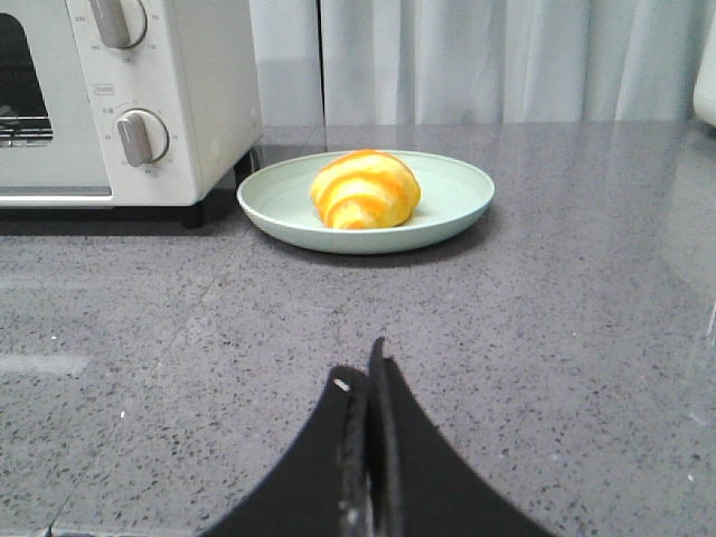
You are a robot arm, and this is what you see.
Question: What depth does the camera see the bread at?
Answer: 38.3 centimeters.

Question: The plate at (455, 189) — left of the gripper or not? (yes/no)
Answer: No.

Question: Compute the distance along the gripper's forward axis from the finger tips to the plate.
Answer: 35.0 centimeters.

